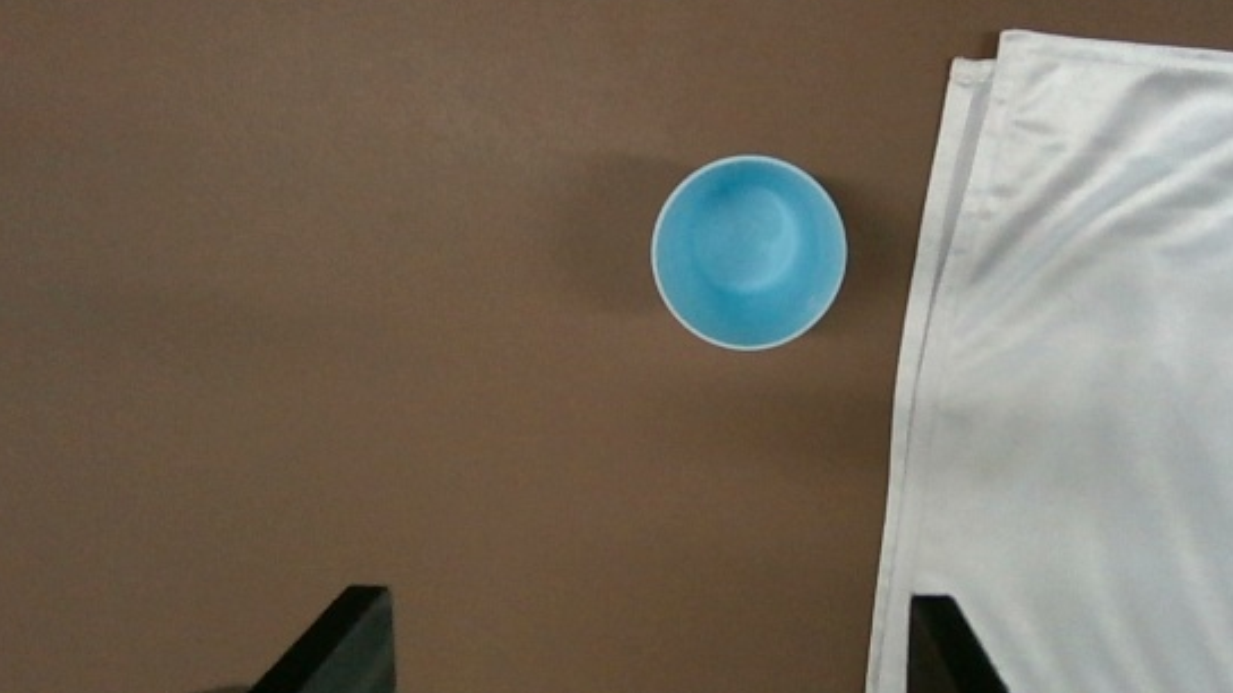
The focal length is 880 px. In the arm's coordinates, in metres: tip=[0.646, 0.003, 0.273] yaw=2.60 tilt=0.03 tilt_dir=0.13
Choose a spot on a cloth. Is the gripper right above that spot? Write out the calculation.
Cloth: at (1161, 422)
Where the gripper would land: (701, 366)
Offset right in the picture: about 0.228 m
Offset up in the picture: about -0.031 m
Picture right, in the arm's axes = (cos(yaw), sin(yaw)) = (cos(2.60), sin(2.60)) = (-0.857, 0.516)
Picture up, in the arm's axes = (-sin(yaw), cos(yaw)) = (-0.516, -0.857)
Move = offset right * picture right + offset up * picture up = 0.228 * (-0.857, 0.516) + (-0.031) * (-0.516, -0.857) = (-0.179, 0.144) m
Target = tip + move = (0.646, 0.003) + (-0.179, 0.144) = (0.467, 0.147) m
Length of the move = sqrt((-0.179)^2 + 0.144^2) = 0.230 m
Lined up (within 0.02 m)? 0.230 >= 0.02, so no
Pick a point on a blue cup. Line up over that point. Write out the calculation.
Blue cup: at (749, 247)
Where the gripper would land: (701, 366)
Offset right in the picture: about 0.024 m
Offset up in the picture: about 0.059 m
Picture right, in the arm's axes = (cos(yaw), sin(yaw)) = (cos(2.60), sin(2.60)) = (-0.857, 0.516)
Picture up, in the arm's axes = (-sin(yaw), cos(yaw)) = (-0.516, -0.857)
Move = offset right * picture right + offset up * picture up = 0.024 * (-0.857, 0.516) + 0.059 * (-0.516, -0.857) = (-0.051, -0.038) m
Target = tip + move = (0.646, 0.003) + (-0.051, -0.038) = (0.595, -0.035) m
Length of the move = sqrt((-0.051)^2 + (-0.038)^2) = 0.064 m
Lined up before moving (within 0.02 m)? 0.064 >= 0.02, so no
